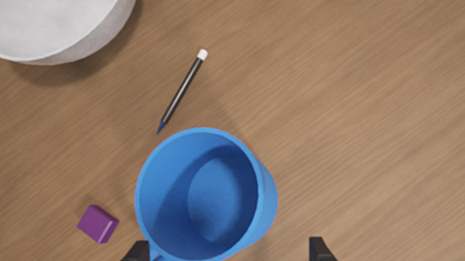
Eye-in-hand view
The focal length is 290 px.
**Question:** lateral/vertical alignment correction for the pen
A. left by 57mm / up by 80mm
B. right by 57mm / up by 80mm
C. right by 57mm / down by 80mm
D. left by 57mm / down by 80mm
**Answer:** A

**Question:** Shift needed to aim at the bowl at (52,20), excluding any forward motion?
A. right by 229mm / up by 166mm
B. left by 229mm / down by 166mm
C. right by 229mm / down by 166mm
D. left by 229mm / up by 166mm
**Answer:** D

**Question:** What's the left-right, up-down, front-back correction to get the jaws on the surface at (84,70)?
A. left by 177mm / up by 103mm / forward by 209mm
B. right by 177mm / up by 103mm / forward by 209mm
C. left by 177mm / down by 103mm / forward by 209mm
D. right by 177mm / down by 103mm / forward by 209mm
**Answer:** A

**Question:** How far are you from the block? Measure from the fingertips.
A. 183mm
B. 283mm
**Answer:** A

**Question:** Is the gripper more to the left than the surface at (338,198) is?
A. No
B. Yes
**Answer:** B

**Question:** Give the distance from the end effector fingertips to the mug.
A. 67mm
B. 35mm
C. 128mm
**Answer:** C

